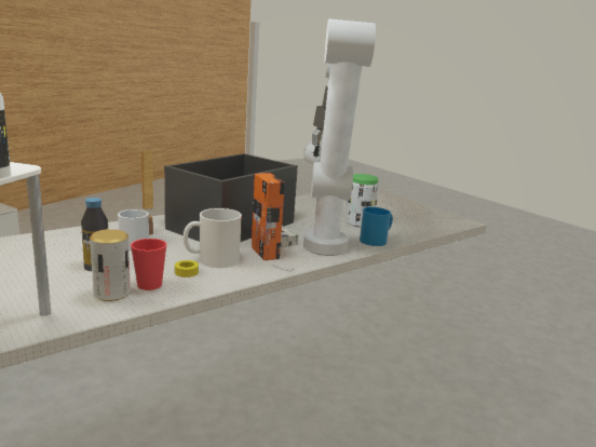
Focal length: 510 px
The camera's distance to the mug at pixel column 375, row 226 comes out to 1.33 m.
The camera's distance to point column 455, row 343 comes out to 2.68 m.
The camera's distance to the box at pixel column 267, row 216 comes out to 1.16 m.
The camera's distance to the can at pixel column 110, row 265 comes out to 0.94 m.
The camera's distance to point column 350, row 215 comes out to 1.49 m.
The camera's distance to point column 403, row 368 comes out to 2.43 m.
